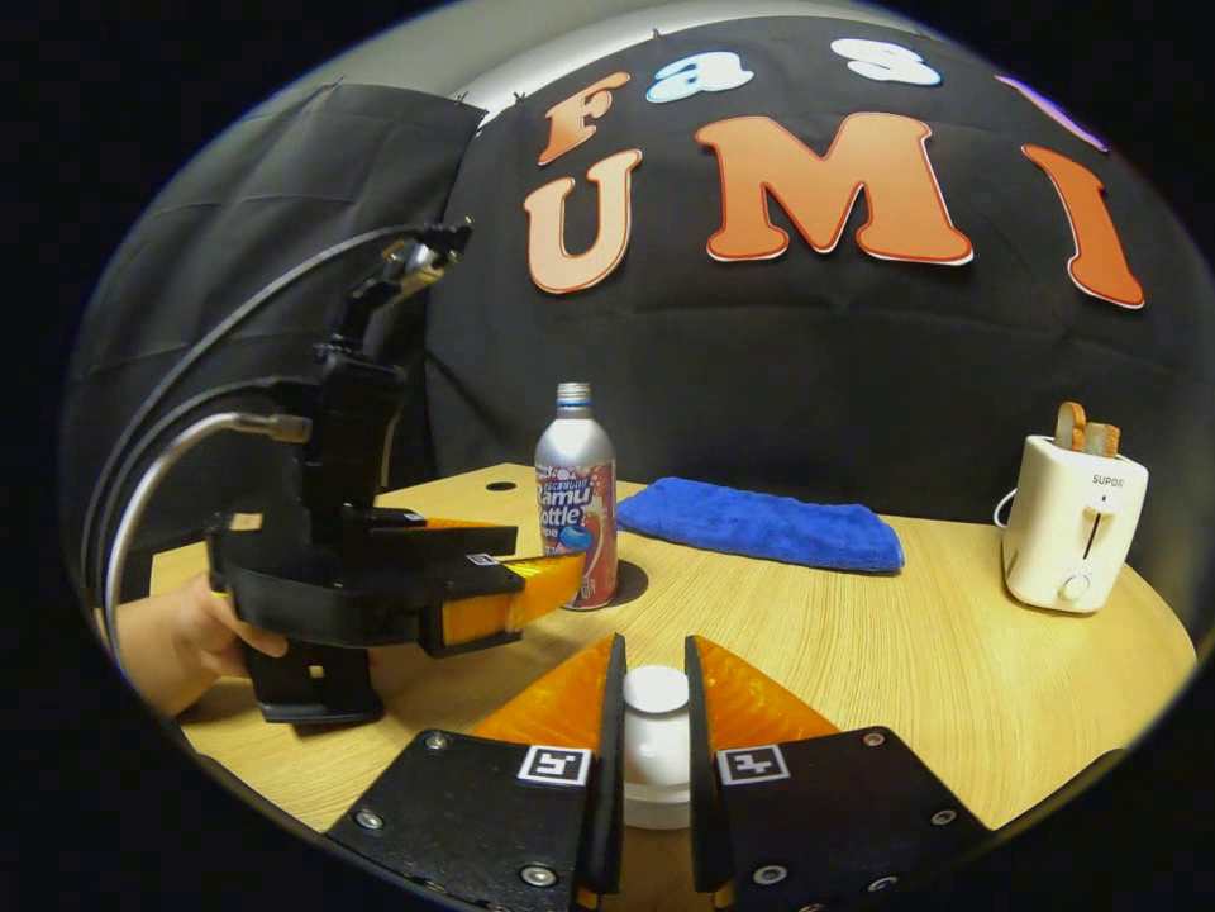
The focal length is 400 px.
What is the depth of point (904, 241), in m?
0.349
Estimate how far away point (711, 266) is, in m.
0.519
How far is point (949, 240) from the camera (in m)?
0.311
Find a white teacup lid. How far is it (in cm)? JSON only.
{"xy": [656, 694], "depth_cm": 10.8}
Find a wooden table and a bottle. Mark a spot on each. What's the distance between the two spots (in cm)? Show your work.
Wooden table: at (951, 658), depth ≈ 20.8 cm
Bottle: at (576, 513), depth ≈ 29.7 cm
Difference across the image ≈ 30.7 cm
Depth difference = 29.7 - 20.8 = 8.9 cm
Straight-line distance = √(difference across the image² + depth difference²) = √(30.7² + 8.9²) = 32.0 cm
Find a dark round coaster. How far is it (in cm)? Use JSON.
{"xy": [630, 584], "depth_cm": 37.1}
